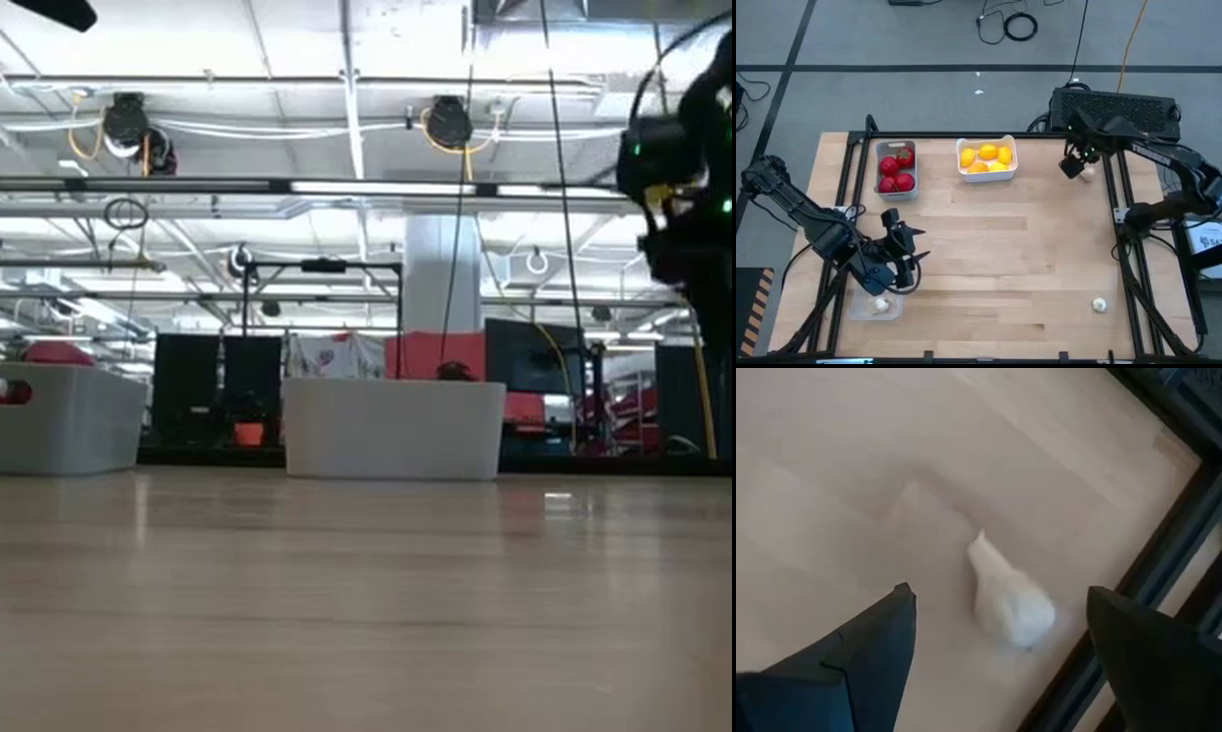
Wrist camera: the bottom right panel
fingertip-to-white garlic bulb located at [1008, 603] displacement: Right: 0.4 inches, down: 1.7 inches, forward: 2.9 inches
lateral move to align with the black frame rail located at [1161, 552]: Right: 4.6 inches
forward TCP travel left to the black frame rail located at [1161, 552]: 4.6 inches
